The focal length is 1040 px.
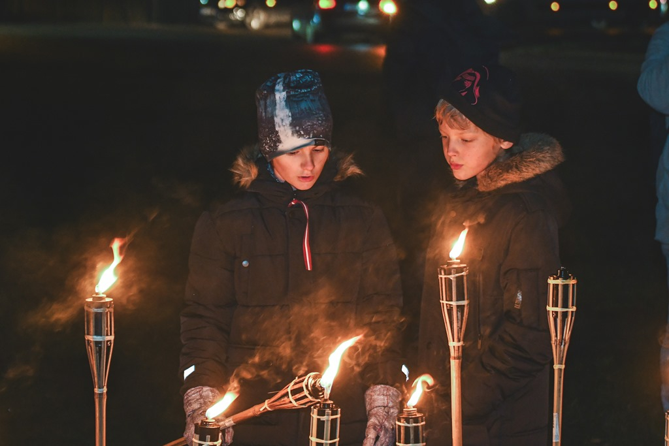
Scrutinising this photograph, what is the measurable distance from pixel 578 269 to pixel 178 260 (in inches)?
125

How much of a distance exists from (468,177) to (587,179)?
8.47 meters

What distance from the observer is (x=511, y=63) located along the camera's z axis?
21922 mm

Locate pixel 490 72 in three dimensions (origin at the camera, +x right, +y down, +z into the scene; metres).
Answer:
(0.54, -0.52, 3.56)

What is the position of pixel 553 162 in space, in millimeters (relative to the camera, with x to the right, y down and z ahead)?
(741, -205, 3502)

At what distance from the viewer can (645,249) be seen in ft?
29.6

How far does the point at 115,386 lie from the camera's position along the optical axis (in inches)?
233

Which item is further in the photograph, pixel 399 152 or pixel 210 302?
pixel 399 152

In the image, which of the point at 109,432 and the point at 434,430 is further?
the point at 109,432

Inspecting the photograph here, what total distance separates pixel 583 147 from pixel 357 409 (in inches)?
430

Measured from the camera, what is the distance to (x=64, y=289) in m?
7.27

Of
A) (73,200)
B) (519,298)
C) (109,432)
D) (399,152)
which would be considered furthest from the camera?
(73,200)

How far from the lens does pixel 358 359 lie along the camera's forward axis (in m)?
3.22

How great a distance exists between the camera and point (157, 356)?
6.21 m

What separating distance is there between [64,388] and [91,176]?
5.51 meters

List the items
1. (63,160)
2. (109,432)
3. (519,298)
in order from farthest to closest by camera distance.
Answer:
(63,160) > (109,432) > (519,298)

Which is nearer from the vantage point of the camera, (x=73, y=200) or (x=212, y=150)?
(x=73, y=200)

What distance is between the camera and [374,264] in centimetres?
335

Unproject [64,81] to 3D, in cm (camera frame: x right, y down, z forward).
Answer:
(-466, -245, 1789)

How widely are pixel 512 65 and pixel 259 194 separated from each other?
18721 mm

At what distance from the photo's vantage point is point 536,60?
23188mm

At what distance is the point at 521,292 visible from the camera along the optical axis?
3146 mm

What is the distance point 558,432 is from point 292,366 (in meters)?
1.21
